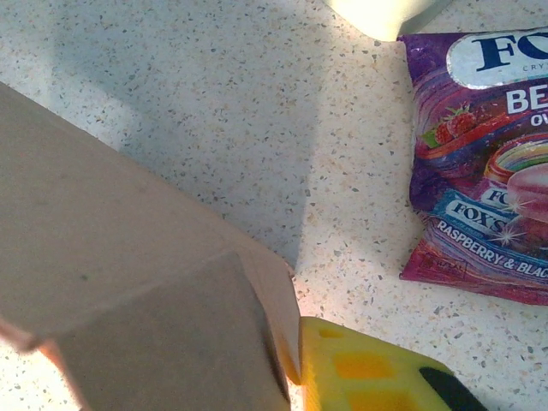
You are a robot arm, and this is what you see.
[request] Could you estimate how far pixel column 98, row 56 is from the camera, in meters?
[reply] approximately 0.249 meters
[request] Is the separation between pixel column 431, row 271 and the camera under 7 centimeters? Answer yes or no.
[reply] no
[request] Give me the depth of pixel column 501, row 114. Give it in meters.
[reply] approximately 0.159 meters
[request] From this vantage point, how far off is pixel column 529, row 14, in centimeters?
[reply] approximately 19.9 centimeters
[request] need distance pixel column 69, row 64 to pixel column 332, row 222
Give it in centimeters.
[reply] approximately 23.0 centimeters
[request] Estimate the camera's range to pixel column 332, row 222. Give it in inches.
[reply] approximately 7.9 inches
